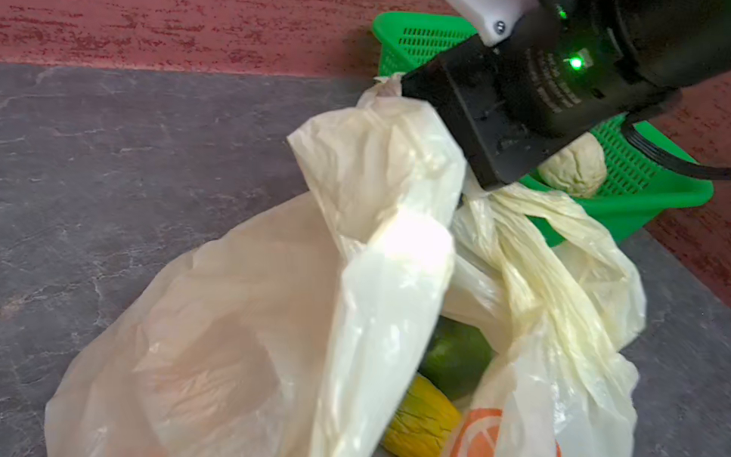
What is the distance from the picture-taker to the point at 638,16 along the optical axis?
20.7 cm

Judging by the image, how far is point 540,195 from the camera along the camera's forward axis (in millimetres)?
265

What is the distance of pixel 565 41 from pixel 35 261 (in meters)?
0.370

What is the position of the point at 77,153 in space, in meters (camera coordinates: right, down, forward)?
(-0.285, -0.070, 0.463)

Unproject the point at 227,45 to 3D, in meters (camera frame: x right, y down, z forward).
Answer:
(-0.189, -0.229, 0.681)

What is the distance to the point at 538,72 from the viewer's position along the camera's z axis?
244 millimetres

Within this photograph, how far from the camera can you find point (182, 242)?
16.86 inches

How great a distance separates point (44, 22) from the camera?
551mm

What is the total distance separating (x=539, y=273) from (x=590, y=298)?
28 mm

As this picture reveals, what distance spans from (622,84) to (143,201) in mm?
377

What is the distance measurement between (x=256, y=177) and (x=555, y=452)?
0.393 meters

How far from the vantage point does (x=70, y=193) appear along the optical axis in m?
0.421

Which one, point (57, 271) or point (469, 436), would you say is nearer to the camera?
point (469, 436)

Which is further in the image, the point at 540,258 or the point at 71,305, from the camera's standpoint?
the point at 71,305

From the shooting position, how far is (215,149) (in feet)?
1.781

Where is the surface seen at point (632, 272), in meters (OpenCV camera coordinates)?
(0.117, 0.020, 0.263)

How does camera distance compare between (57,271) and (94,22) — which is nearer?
(57,271)

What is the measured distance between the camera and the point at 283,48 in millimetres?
724

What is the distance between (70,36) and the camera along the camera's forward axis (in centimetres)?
57.4

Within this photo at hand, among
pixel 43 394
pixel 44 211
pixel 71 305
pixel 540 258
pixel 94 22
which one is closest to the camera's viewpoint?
pixel 540 258

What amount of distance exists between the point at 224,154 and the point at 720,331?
21.50 inches

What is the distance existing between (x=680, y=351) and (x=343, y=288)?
569 millimetres

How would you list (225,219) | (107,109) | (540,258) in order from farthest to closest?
(107,109) → (225,219) → (540,258)
